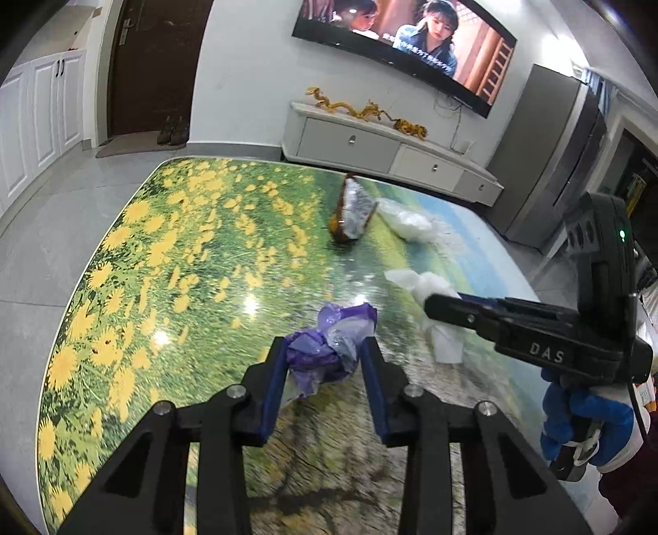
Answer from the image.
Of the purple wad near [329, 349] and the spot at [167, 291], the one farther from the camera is the spot at [167, 291].
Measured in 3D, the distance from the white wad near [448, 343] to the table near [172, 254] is 23.4 cm.
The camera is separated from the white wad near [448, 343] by 17.4 cm.
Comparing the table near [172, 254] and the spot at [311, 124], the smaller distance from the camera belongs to the table near [172, 254].
